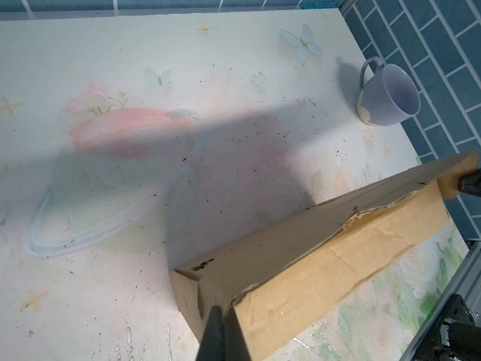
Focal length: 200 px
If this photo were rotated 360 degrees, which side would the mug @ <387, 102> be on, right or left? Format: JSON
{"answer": "right"}
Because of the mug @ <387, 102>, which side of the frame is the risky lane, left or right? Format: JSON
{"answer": "right"}
